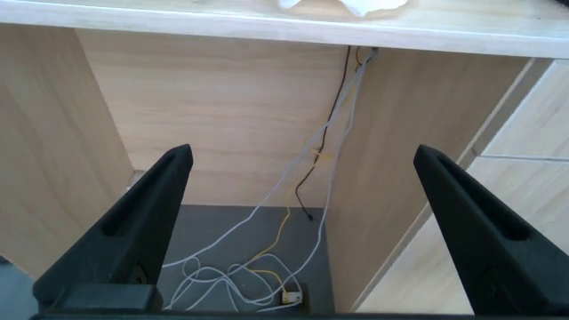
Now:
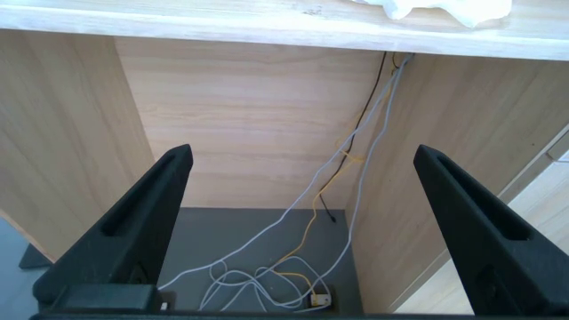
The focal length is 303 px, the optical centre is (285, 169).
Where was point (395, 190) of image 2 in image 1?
[359, 188]
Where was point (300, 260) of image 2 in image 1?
[273, 257]
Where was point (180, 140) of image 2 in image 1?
[154, 136]
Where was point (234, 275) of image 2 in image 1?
[207, 271]
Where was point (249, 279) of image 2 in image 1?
[221, 276]
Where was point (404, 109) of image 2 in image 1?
[368, 107]
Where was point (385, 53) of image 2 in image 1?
[349, 49]
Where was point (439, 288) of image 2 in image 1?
[396, 285]
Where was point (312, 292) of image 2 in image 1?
[283, 290]
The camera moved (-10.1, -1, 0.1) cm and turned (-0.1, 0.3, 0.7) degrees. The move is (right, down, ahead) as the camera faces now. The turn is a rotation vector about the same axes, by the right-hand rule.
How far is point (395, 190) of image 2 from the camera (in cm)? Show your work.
Match in image 1: (359, 188)
Lens distortion: small
Corrected for the turn = (359, 188) rotated by (0.1, -0.3, -0.7) degrees = (358, 187)
Disparity in x = 358 - 395 = -37 px
Pixels from centre = 358 - 285 = 73 px
Depth = (focal length * move right - pixels from centre * move ahead) / disparity = (303 * (-10.1) - 73 * 0.1) / (-37) = (-3060.3 - 7.3) / (-37) = -3067.6 / (-37) = 82.9 cm
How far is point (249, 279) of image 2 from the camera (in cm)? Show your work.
Match in image 1: (221, 276)
Lens distortion: small
Corrected for the turn = (221, 276) rotated by (0.1, -0.3, -0.7) degrees = (221, 276)
Disparity in x = 221 - 249 = -28 px
Pixels from centre = 221 - 285 = -64 px
Depth = (focal length * move right - pixels from centre * move ahead) / disparity = (303 * (-10.1) - (-64) * 0.1) / (-28) = (-3060.3 - (-6.4)) / (-28) = -3053.9 / (-28) = 109.1 cm
